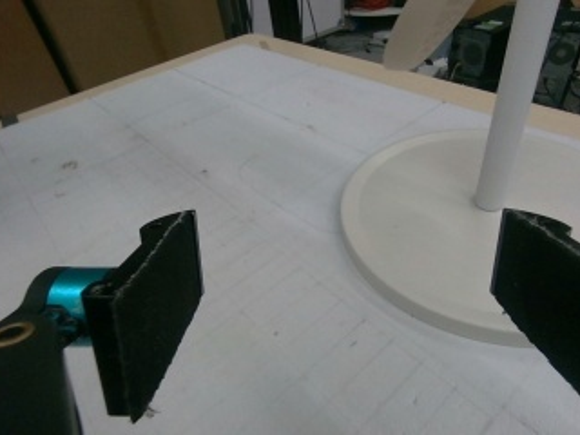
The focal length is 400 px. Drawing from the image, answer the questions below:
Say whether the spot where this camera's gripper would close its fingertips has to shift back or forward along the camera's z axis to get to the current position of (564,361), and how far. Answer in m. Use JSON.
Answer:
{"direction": "back", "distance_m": 0.036}

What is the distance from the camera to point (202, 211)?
326 millimetres

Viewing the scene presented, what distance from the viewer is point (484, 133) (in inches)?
13.08

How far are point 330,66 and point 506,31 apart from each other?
1259mm

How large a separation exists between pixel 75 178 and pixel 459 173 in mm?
353

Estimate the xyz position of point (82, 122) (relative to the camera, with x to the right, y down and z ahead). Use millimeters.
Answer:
(-255, -117, 494)

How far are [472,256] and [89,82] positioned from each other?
5.689 ft

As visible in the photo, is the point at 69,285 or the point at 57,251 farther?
the point at 57,251

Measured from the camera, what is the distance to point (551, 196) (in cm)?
26.4

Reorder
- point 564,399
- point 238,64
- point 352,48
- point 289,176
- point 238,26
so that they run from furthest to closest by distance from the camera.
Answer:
point 352,48 > point 238,26 > point 238,64 > point 289,176 > point 564,399

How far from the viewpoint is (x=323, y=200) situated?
314 millimetres

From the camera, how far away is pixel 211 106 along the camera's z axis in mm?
484

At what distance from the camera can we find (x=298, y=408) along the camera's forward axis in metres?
0.193

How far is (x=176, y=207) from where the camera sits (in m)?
0.334

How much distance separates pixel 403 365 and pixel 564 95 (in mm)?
1702

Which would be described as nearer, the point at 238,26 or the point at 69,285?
the point at 69,285

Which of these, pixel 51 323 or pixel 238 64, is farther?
pixel 238 64

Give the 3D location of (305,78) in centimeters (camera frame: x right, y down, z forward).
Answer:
(2.1, -18.1, 51.2)

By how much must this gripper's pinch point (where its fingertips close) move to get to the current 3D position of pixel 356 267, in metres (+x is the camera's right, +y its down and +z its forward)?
(0.030, 0.026, 0.143)

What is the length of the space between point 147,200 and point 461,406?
284 mm

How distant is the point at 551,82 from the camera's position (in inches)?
57.53

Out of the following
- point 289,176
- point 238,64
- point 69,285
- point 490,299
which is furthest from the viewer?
point 238,64

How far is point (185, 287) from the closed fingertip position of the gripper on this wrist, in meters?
0.043

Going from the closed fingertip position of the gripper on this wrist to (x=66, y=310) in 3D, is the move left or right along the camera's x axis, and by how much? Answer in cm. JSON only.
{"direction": "left", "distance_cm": 5.3}

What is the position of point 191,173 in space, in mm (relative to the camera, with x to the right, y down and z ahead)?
(-92, -41, 372)

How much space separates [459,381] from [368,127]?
0.265 m

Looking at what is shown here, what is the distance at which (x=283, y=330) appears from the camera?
0.228 meters
